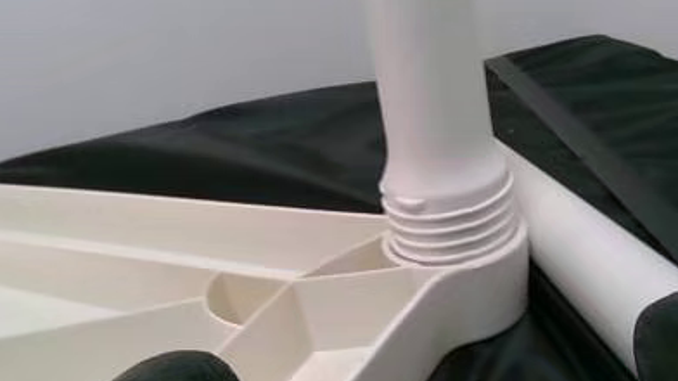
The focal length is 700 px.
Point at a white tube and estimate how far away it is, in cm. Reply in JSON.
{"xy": [447, 182], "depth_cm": 20.4}
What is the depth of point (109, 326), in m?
0.24
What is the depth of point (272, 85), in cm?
53.4
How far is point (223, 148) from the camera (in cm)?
44.9
